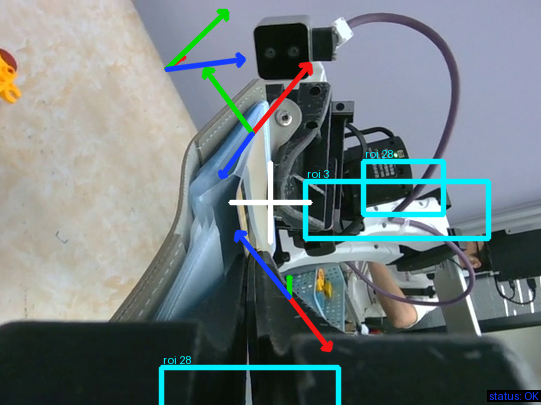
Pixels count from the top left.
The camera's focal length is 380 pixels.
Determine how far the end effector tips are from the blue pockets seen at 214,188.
1.5 inches
